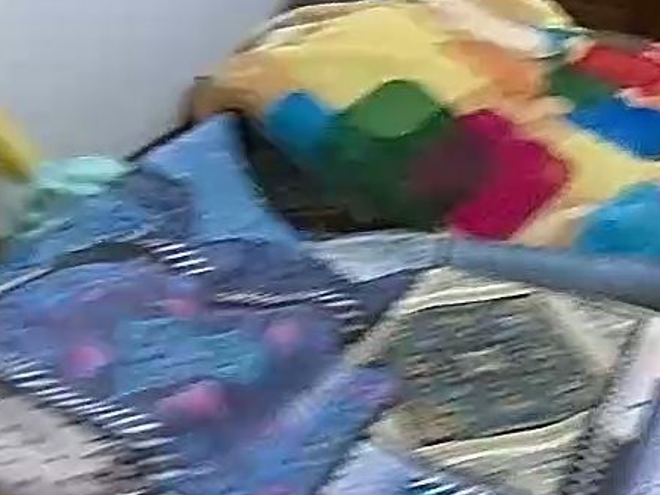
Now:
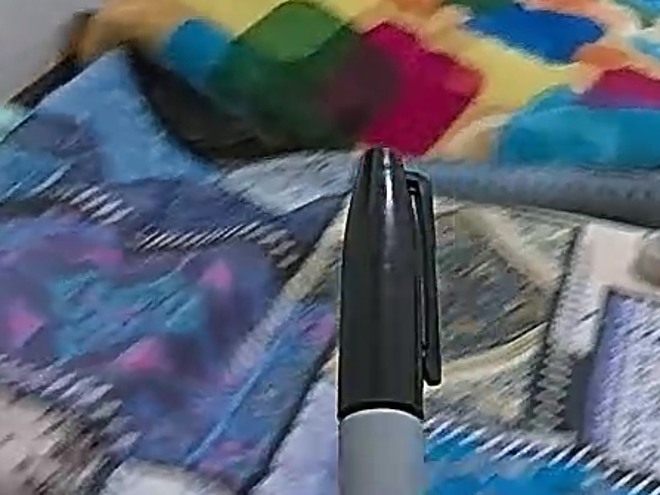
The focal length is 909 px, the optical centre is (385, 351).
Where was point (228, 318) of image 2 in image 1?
[286, 373]
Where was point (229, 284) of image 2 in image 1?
[293, 342]
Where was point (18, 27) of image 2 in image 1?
[141, 86]
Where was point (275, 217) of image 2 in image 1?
[350, 285]
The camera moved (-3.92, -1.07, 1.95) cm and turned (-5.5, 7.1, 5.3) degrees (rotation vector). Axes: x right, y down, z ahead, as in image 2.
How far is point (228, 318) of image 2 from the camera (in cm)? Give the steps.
In image 1: (286, 373)
Lens distortion: small
Corrected for the turn = (286, 373) rotated by (5.5, -7.1, -5.3) degrees = (168, 300)
Parallax in x = 168 - 228 = -60 px
Pixels from centre = 168 - 385 = -217 px
Depth = (focal length * move right - pixels from centre * move ahead) / parallax = (909 * (-3.92) - (-217) * 1.95) / (-60) = (-3563.28 - (-423.15)) / (-60) = -3140.13 / (-60) = 52.3 cm
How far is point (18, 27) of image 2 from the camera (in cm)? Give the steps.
In image 1: (141, 86)
Lens distortion: too large to triangulate
Estimated depth ~ 162.0 cm
